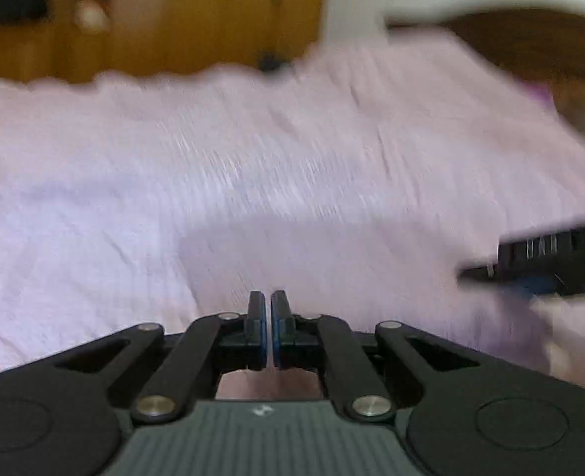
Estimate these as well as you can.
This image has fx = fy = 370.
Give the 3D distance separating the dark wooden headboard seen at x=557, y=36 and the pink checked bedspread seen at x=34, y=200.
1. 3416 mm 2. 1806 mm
2. 1806 mm

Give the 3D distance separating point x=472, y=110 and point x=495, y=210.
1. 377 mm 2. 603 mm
2. 603 mm

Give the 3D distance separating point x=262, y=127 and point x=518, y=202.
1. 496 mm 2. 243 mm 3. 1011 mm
1. 496 mm

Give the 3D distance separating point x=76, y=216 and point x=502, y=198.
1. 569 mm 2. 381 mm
1. 569 mm

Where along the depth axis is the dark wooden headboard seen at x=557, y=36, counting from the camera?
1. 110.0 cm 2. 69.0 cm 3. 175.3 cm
1. 110.0 cm

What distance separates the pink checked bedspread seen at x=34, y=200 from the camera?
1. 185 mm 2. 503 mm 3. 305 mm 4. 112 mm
3. 305 mm

